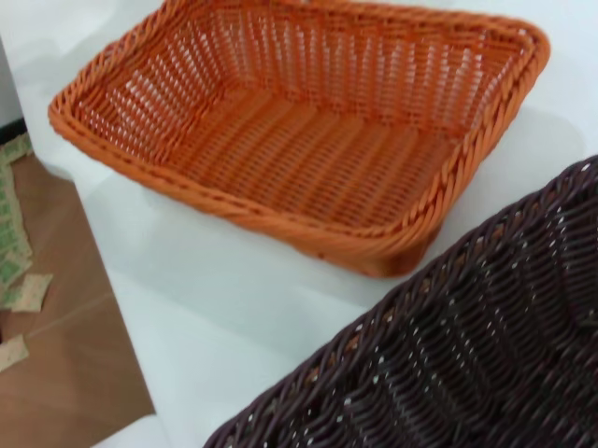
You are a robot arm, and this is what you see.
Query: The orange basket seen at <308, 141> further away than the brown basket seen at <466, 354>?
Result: yes
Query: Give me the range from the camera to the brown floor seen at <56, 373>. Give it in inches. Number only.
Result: 49.9
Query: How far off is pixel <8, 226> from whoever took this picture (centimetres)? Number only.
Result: 161.0
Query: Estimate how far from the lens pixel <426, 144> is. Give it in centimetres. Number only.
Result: 41.6
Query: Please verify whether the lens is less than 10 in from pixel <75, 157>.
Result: no
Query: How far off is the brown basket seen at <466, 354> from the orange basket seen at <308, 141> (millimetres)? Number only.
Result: 226
